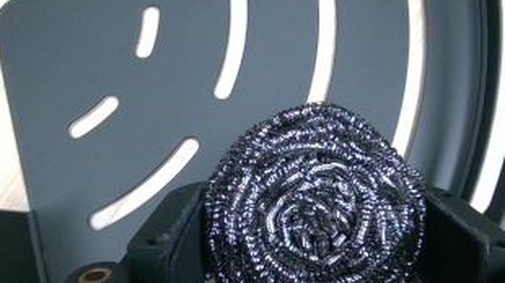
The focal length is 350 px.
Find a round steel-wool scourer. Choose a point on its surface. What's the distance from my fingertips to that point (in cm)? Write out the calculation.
Where the fingertips would meet: at (307, 209), depth ≈ 11.4 cm
Round steel-wool scourer: at (316, 205), depth ≈ 6.9 cm
Ahead = object depth - fingertip depth = 6.9 - 11.4 = -4.5 cm
Right of the fingertips ≈ -0.2 cm
Down from the fingertips ≈ -0.4 cm
Distance = √(ahead² + right² + down²) = √((-4.5)² + (-0.2)² + (-0.4)²) = 4.5 cm
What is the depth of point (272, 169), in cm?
7.2
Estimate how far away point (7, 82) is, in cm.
15.8
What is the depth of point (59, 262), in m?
0.15
